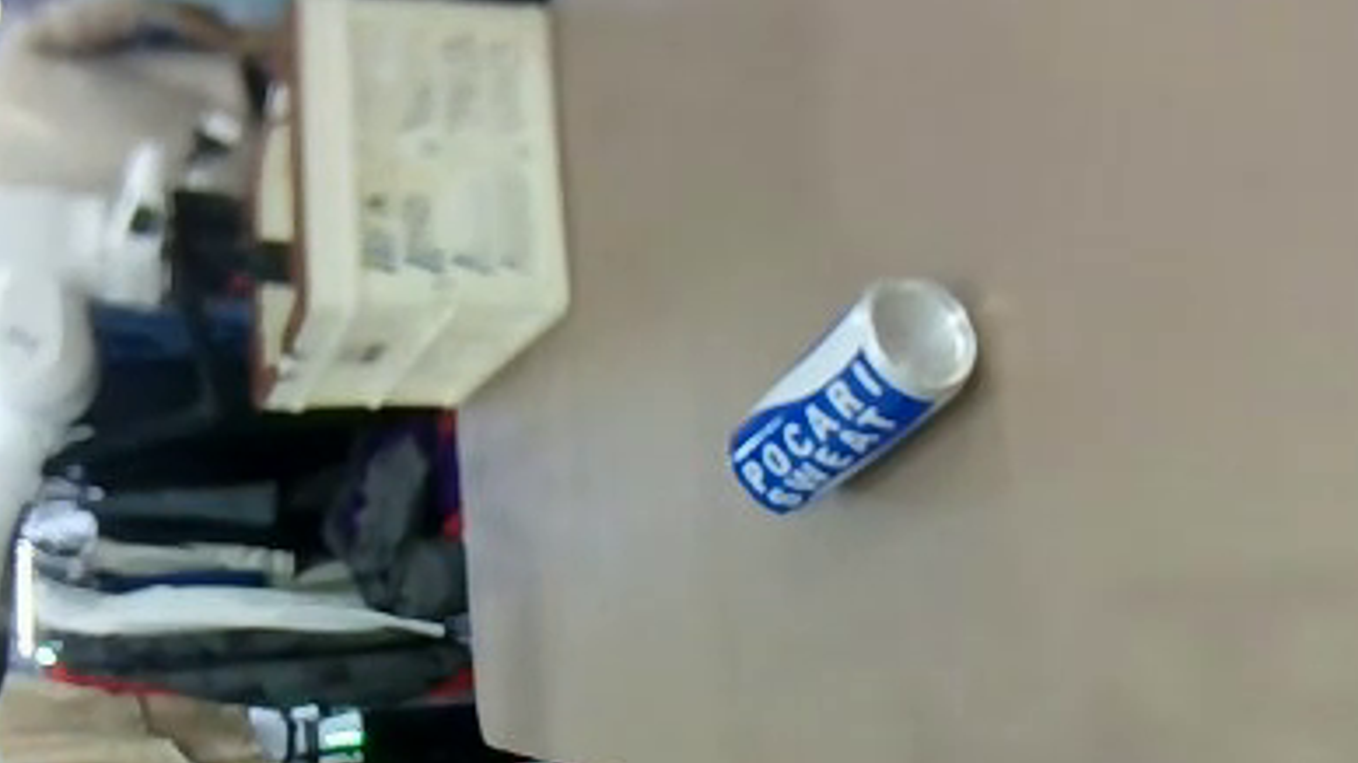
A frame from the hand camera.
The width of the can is 0.051m.
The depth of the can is 0.494m.
